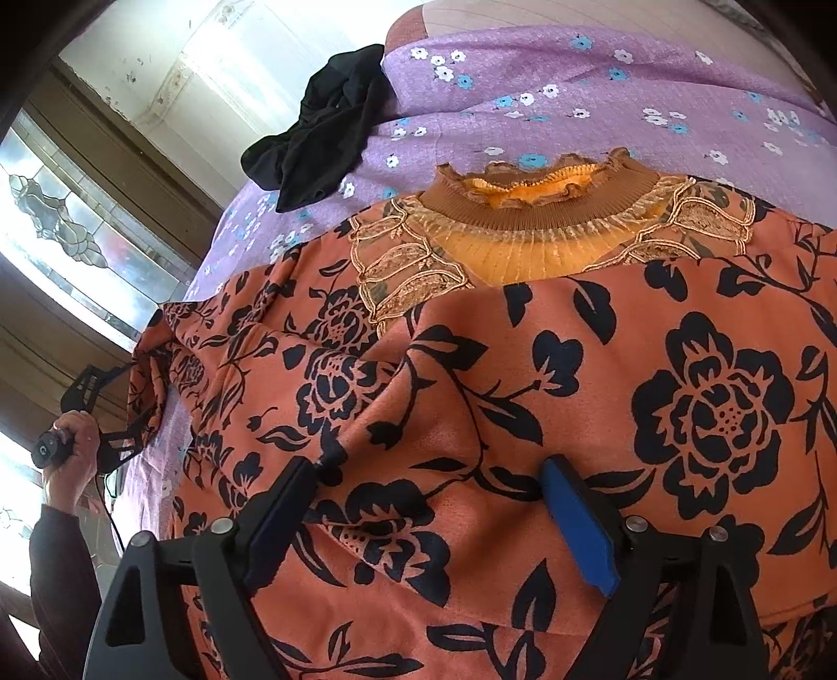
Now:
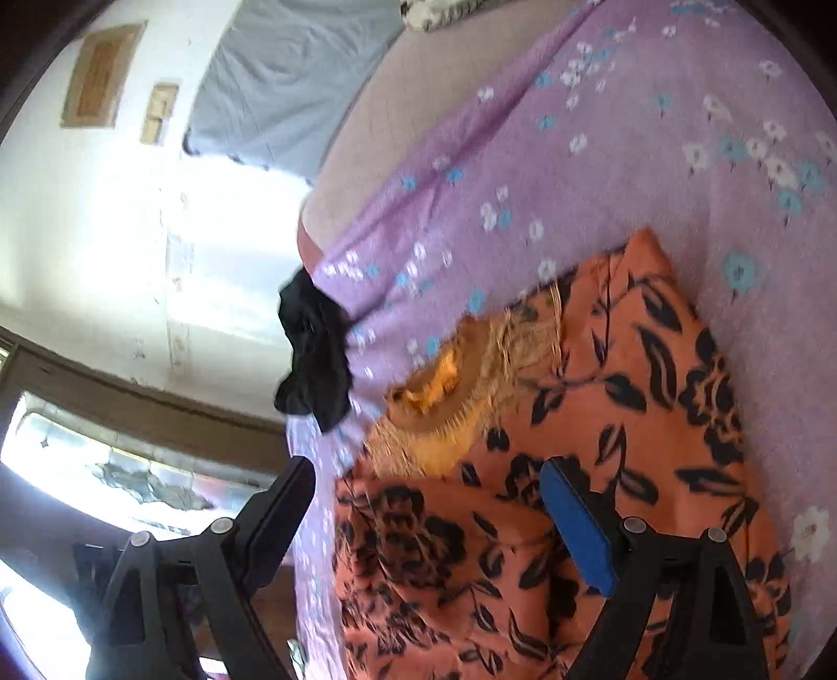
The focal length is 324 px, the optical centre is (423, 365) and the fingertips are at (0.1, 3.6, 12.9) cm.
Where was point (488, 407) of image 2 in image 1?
[637, 241]
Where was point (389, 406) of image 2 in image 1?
[437, 183]
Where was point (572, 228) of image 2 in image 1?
[758, 182]
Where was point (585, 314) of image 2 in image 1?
[787, 241]
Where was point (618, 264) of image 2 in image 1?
[825, 234]
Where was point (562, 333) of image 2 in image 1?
[750, 239]
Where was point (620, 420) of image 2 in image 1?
[824, 348]
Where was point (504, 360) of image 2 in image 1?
[671, 211]
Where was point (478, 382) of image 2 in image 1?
[625, 211]
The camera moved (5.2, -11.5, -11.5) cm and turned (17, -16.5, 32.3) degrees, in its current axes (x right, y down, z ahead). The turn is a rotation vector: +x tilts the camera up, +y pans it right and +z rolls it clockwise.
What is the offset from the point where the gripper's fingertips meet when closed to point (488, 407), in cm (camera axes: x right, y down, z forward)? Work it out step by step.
In image 1: (637, 241)
Lens distortion: too large to triangulate
Estimated depth ≈ 22.6 cm
Right of the camera ≈ 4.7 cm
Down from the camera ≈ 3.0 cm
From the fingertips = (right, down, depth) - fingertips = (4.7, 3.0, 22.6) - (0.1, 3.6, 12.9) = (4.6, -0.6, 9.7) cm
Would the fingertips close on that exact spot? no
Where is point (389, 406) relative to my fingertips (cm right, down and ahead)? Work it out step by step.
In image 1: (437, 183)
Lens distortion: too large to triangulate
Estimated depth ≈ 35.0 cm
Right of the camera = (x - centre x) · depth / focal length = (389 - 423) · 35.0 / 324 = -3.7 cm
Down from the camera = (y - centre y) · depth / focal length = (406 - 365) · 35.0 / 324 = 4.4 cm
From the fingertips = (right, down, depth) - fingertips = (-3.7, 4.4, 35.0) - (0.1, 3.6, 12.9) = (-3.8, 0.8, 22.1) cm
Would the fingertips close on that exact spot? no
